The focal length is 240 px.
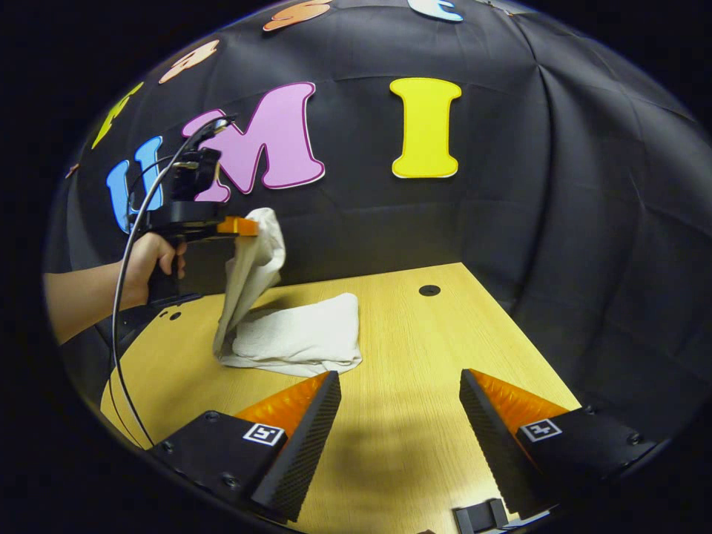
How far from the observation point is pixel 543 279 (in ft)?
1.78

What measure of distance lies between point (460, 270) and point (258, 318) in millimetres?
559

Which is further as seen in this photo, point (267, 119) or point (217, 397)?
point (267, 119)

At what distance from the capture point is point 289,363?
42.1cm

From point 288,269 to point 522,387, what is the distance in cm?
65.4

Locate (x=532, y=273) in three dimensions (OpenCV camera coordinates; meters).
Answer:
(0.528, 0.019, 0.570)

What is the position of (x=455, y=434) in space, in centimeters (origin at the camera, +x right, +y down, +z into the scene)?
(12.4, 26.5, 22.7)

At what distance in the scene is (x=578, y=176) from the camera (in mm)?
358

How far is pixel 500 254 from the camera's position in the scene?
24.27 inches

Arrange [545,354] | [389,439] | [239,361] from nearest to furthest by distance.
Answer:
[389,439]
[239,361]
[545,354]

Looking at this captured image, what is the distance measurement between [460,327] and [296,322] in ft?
1.12

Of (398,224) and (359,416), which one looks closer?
(359,416)

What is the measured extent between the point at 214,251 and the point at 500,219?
842 millimetres

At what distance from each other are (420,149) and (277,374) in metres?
0.64

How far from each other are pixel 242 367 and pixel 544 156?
94.9cm

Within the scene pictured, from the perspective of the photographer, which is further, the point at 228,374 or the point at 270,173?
the point at 270,173

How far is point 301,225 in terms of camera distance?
1.959 ft

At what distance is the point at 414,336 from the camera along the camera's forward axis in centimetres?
44.2

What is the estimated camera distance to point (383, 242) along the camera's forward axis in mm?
636

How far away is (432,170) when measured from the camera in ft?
1.69

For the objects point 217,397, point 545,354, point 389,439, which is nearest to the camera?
point 389,439

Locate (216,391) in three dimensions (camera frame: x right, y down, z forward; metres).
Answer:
(-0.305, 0.282, 0.364)

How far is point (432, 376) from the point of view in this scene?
34.0cm
